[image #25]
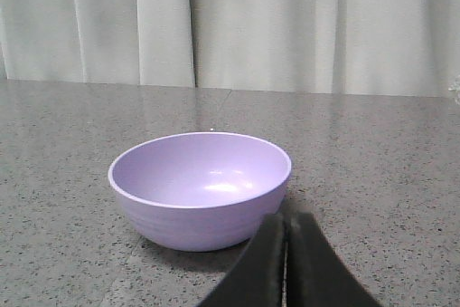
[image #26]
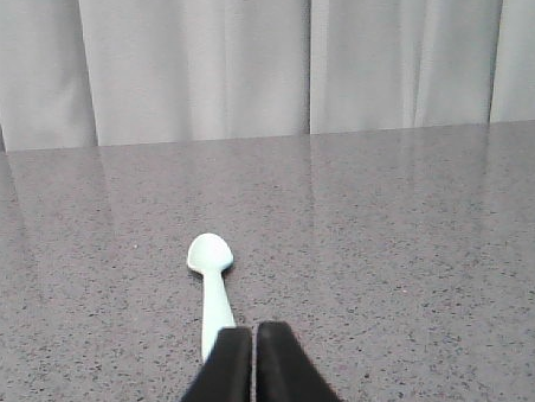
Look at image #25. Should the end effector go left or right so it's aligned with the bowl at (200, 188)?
Left.
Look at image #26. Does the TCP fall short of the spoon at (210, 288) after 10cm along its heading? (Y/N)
Y.
